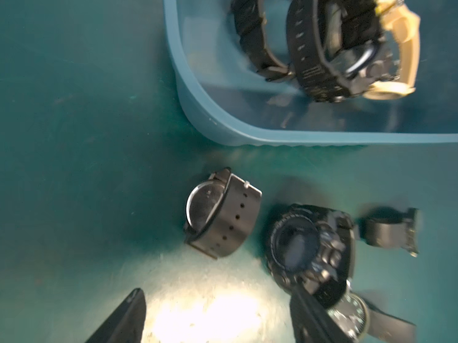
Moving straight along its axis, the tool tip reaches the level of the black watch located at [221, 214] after 2.3 cm.
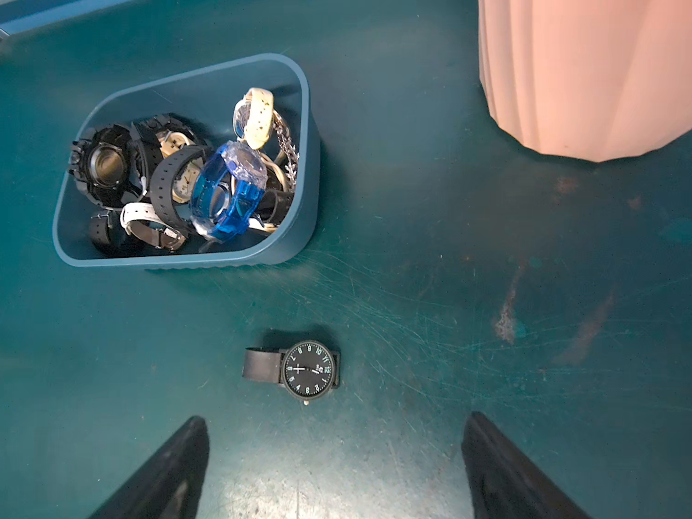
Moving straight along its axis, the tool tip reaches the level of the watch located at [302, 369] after 11.2 cm.
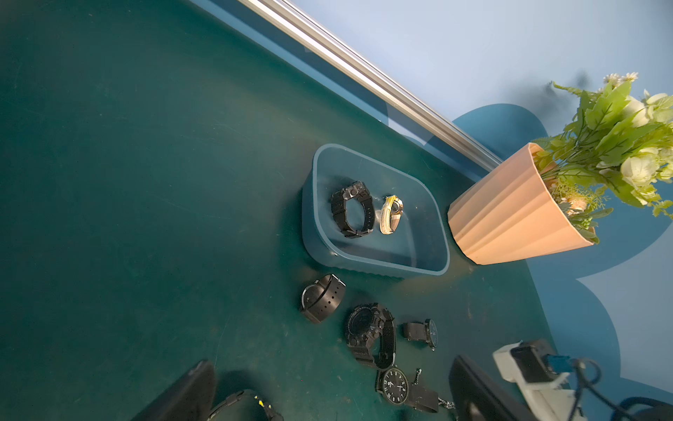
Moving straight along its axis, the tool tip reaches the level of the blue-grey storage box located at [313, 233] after 17.5 cm.
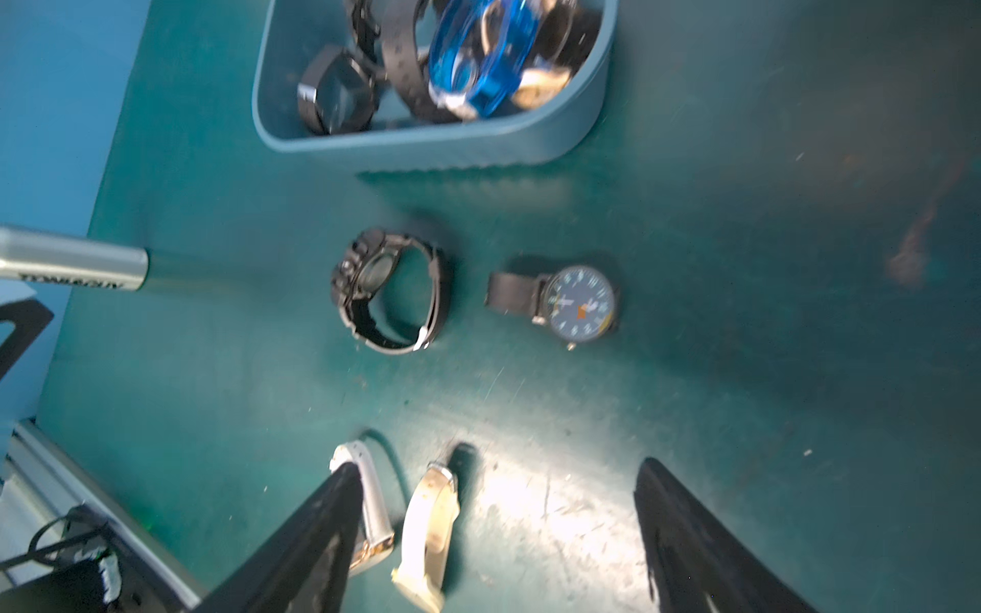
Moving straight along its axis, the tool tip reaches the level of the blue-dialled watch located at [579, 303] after 10.5 cm.
